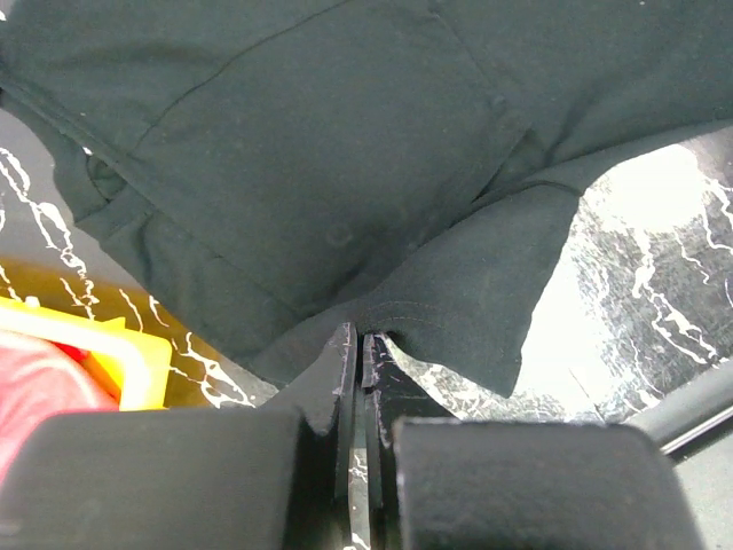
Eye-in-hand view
Operator: Distance from camera to point x=590, y=319: does it exceed 70 centimeters?
Robot: No.
Operator: the depth at point x=87, y=324, in cm? Tell me briefly.
Robot: Somewhere near 29 centimeters.
Operator: Point x=286, y=28 from point x=368, y=194, distance, in cm? Tell me briefly.
Robot: ~12 centimeters
Operator: Under 40 centimeters from the camera, point x=286, y=28?
Robot: Yes.
Operator: how far is point x=121, y=390 from point x=635, y=262 in real life
In cm, please. Tell me briefly.
Robot: Close to 38 centimeters.
Operator: Please verify whether the lens is less than 19 centimeters from point x=121, y=390.
Robot: No.
Operator: Checking: how far is point x=635, y=262 from my camera right now, in cm? Tell me briefly.
Robot: I'd estimate 29 centimeters.
